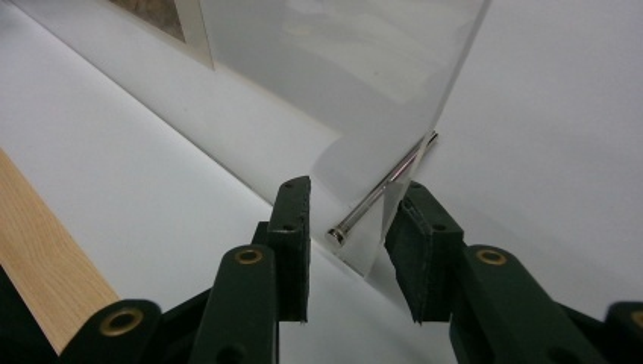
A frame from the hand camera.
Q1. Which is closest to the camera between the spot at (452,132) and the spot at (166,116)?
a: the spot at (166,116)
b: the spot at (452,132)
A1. b

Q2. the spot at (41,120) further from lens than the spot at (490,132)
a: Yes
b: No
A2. a

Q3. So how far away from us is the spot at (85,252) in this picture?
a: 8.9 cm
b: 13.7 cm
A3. b

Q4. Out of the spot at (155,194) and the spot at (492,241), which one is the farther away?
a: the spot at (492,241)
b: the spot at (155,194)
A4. b

